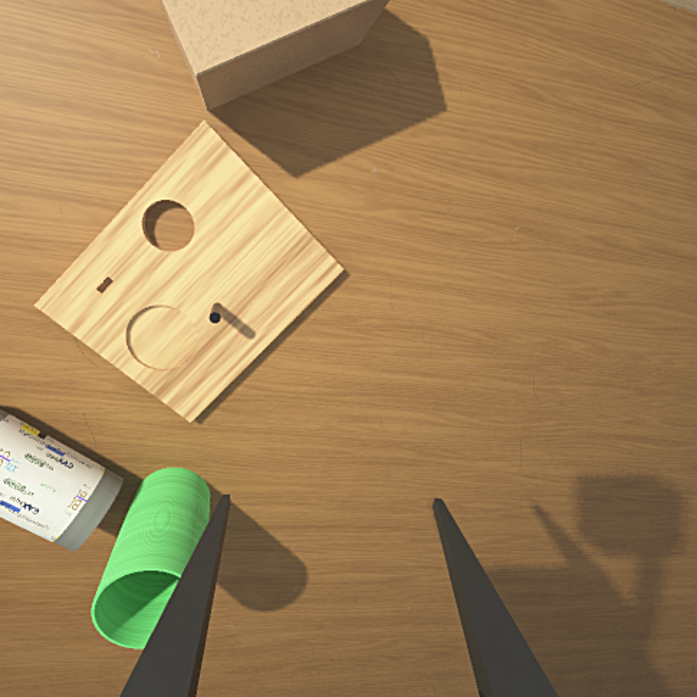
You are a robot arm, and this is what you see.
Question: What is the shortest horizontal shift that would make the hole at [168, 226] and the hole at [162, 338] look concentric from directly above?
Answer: 7.6 cm

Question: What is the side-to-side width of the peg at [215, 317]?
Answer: 0.7 cm

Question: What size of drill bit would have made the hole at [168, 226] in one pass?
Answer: 3.2 cm

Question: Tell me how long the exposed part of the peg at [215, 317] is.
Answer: 2.8 cm

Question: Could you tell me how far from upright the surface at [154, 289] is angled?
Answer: 90 degrees

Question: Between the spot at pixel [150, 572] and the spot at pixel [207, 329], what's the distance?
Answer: 17.8 cm

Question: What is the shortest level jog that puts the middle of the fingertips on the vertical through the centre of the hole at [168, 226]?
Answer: 10.9 cm

